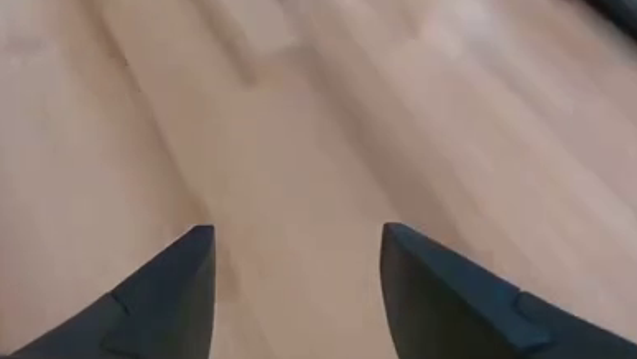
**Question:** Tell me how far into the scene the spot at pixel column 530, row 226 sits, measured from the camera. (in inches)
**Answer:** 14.0 in.

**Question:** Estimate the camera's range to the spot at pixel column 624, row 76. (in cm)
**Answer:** 44.6 cm.

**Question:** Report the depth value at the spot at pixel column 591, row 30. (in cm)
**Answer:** 47.3 cm.

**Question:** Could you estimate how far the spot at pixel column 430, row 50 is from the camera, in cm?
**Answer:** 43.2 cm.

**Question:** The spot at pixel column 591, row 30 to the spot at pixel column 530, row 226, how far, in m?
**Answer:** 0.217 m.

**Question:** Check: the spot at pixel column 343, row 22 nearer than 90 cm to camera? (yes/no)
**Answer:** Yes.

